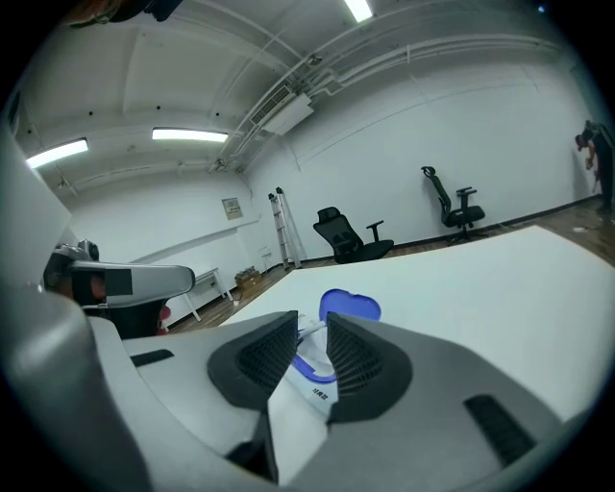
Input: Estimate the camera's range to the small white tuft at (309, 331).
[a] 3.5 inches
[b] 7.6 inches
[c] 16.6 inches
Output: [b] 7.6 inches
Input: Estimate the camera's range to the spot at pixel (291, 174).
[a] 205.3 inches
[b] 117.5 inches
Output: [b] 117.5 inches
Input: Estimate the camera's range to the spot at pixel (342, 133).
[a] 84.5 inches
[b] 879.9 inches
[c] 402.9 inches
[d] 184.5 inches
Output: [a] 84.5 inches
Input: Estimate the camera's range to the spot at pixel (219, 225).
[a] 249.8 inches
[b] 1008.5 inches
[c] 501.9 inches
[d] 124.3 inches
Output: [d] 124.3 inches
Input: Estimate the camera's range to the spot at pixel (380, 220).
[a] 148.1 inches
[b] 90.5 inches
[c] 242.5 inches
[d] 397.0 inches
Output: [b] 90.5 inches
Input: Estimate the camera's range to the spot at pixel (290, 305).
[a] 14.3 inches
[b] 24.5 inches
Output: [a] 14.3 inches
